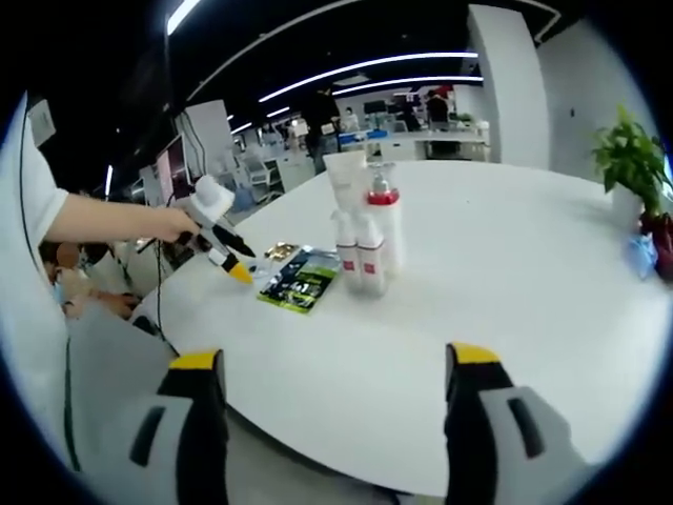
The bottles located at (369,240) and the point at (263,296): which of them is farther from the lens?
the point at (263,296)
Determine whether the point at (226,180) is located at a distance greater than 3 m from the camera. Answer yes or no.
yes
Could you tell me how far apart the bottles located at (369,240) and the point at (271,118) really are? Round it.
5.3 m
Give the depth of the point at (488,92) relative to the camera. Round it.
1.6 m
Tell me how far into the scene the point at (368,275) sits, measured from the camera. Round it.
0.3 m
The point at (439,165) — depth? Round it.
0.9 m
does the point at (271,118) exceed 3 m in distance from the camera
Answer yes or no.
yes
